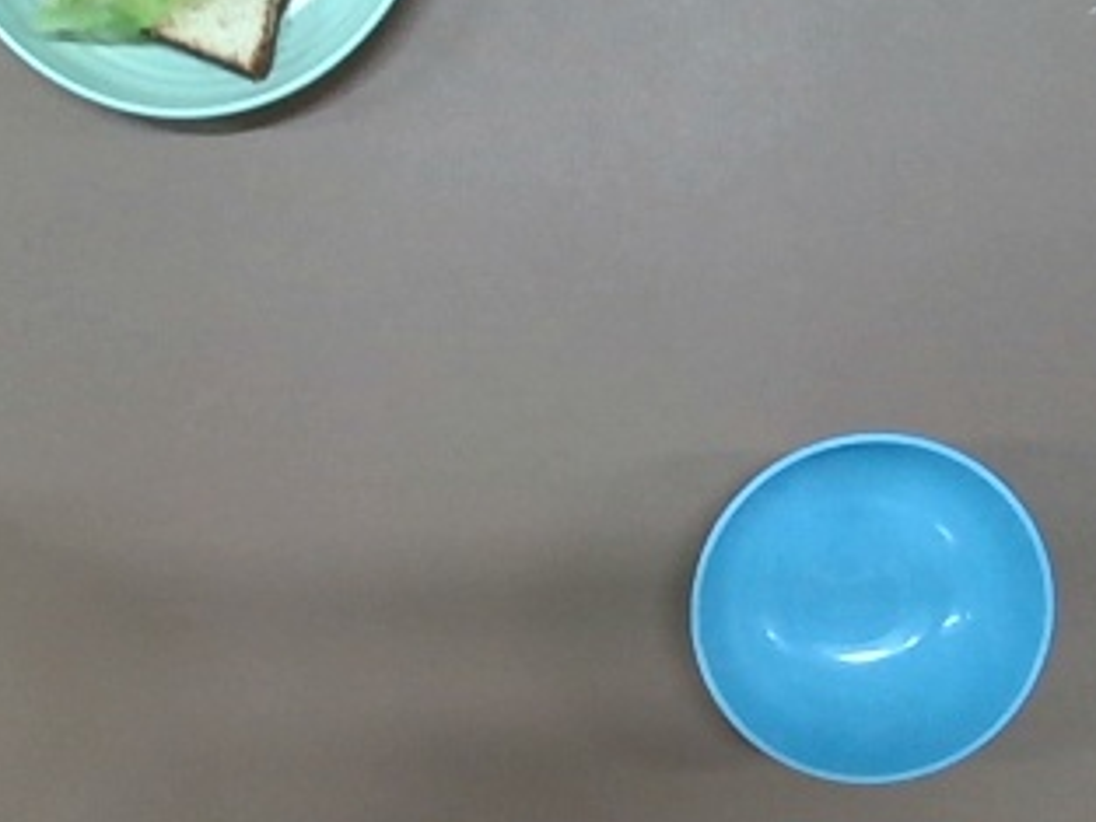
**Depth reading at the blue bowl near (870, 613)? I need it in centimeters. Format: JSON**
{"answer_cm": 54.9}

**Please work out how wide the blue bowl near (870, 613) is. I need it in centimeters. Format: JSON**
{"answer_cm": 13.4}

